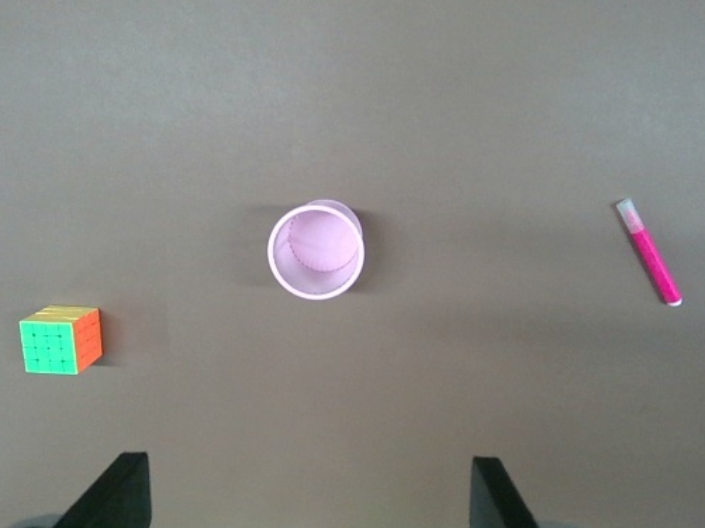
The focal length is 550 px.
point (45, 409) camera distance = 663 millimetres
point (82, 516) or point (135, 286) nearer camera = point (82, 516)
distance from point (663, 13) to point (135, 286) = 625 millimetres
depth to point (435, 154) = 583 millimetres
depth to point (232, 175) = 595 millimetres
point (663, 13) distance to camera = 546 millimetres
